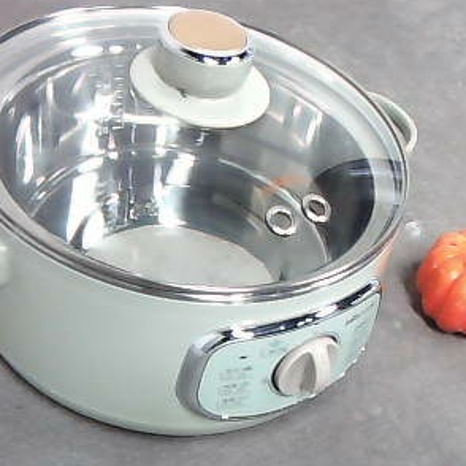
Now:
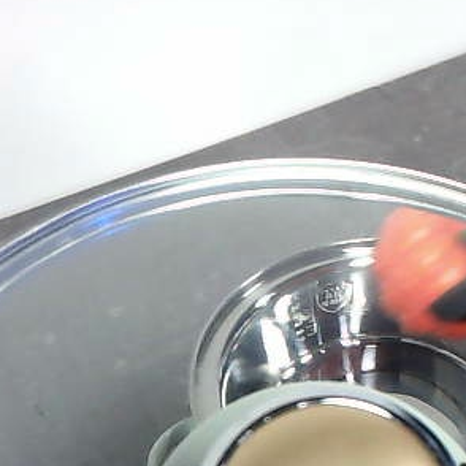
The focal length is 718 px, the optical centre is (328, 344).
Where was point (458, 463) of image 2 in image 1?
moved
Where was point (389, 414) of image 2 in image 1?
moved
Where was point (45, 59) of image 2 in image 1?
out of view
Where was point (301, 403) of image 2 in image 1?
moved
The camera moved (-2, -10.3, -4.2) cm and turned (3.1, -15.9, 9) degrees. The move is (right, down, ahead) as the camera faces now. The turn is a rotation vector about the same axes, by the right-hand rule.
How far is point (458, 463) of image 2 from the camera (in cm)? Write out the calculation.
Match in image 1: it moved, so can't triangulate
Depth ≈ 11.7 cm
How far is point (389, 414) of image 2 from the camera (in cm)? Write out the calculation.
Match in image 1: it moved, so can't triangulate
Depth ≈ 11.4 cm
